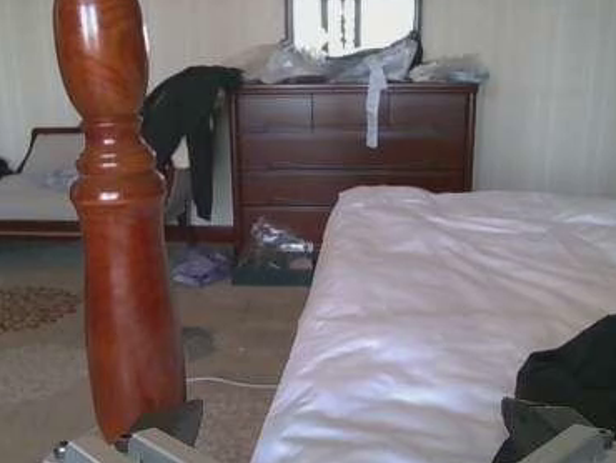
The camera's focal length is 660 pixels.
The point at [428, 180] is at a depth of 3.2 m.
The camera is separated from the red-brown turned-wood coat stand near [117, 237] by 0.6 m.
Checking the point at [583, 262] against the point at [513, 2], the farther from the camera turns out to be the point at [513, 2].
